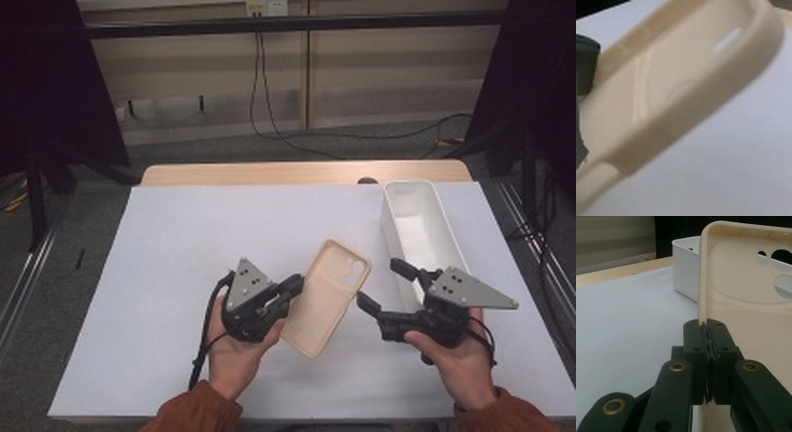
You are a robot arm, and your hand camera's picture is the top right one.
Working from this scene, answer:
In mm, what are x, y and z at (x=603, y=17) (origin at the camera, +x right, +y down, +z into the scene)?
(-120, -135, 604)

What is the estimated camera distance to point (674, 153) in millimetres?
330

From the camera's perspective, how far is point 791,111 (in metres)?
0.36

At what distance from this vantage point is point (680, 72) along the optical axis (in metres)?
0.14

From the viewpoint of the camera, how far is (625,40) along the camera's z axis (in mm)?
185

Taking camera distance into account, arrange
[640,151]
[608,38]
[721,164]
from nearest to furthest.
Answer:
[640,151], [721,164], [608,38]

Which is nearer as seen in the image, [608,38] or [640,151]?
[640,151]

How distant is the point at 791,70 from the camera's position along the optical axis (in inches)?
16.49

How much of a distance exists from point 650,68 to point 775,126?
20.2 centimetres

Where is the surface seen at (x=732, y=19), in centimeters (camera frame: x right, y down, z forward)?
(1.8, -3.2, 14.5)

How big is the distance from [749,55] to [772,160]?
0.722 feet

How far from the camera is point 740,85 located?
10.8 cm

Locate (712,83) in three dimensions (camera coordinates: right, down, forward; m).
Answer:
(0.007, -0.007, 0.107)

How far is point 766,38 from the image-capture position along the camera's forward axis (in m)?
0.10

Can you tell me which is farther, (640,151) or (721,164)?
(721,164)

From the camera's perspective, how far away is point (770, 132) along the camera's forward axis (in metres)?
0.34

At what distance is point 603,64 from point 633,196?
13.4cm

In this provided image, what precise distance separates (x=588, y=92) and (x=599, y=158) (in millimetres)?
74

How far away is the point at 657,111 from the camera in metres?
0.11

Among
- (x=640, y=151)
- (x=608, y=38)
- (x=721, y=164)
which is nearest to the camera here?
(x=640, y=151)

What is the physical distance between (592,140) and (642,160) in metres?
0.05

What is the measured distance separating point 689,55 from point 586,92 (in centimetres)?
6.2
